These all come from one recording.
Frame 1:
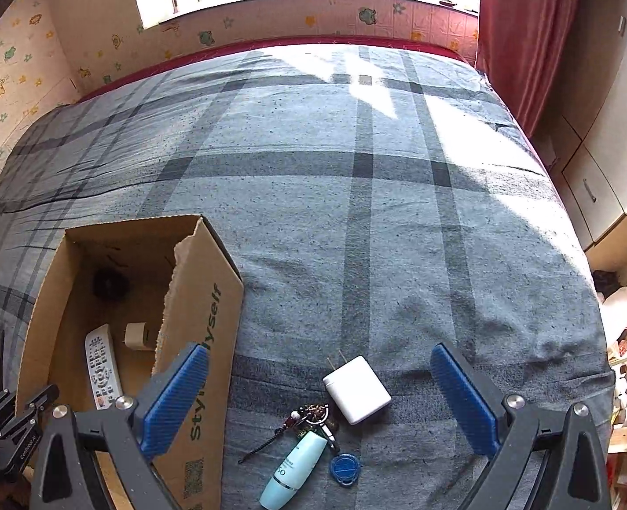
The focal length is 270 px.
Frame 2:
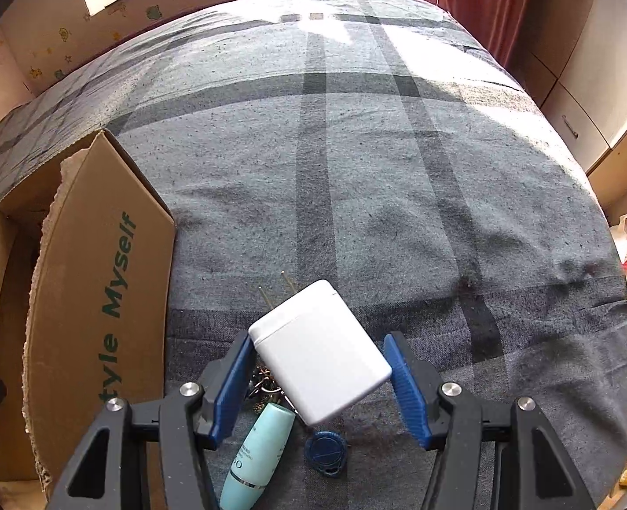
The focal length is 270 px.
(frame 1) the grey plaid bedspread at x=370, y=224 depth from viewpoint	318 mm
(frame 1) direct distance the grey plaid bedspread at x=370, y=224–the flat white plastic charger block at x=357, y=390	189 mm
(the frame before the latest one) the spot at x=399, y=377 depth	226 mm
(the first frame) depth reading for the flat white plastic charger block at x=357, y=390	208 mm
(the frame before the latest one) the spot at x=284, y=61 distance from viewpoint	580 mm
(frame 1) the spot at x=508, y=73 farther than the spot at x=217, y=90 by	121 mm
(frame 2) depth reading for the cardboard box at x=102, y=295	116 mm
